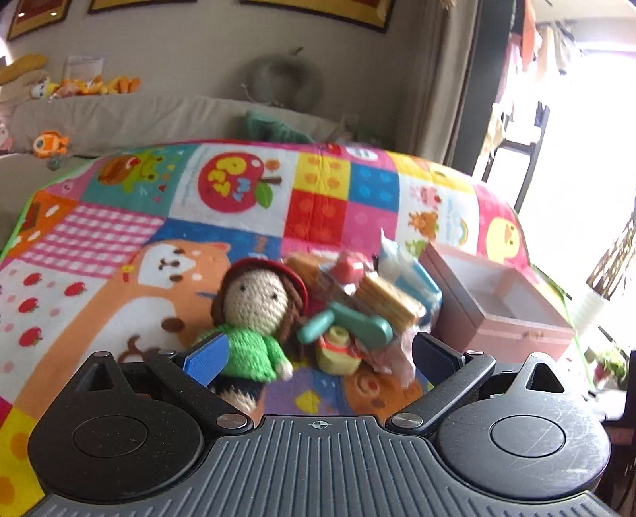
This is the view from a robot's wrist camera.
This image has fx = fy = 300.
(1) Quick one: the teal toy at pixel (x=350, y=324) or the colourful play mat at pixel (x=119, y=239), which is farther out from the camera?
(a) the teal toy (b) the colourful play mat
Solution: b
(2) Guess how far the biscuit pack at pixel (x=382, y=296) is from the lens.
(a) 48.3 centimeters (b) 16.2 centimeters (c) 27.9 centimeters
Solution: c
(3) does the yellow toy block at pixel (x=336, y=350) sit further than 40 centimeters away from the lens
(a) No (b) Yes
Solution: a
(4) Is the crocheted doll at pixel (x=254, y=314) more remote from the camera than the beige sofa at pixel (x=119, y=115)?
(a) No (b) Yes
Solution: a
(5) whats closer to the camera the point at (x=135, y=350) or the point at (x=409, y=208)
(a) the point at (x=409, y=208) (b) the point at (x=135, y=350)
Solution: b
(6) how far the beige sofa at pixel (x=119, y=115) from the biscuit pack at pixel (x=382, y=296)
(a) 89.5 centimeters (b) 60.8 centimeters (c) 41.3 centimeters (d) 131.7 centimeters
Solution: d
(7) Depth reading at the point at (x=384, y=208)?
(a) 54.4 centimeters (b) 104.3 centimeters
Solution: a
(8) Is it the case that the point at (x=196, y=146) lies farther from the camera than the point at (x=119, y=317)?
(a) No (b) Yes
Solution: b
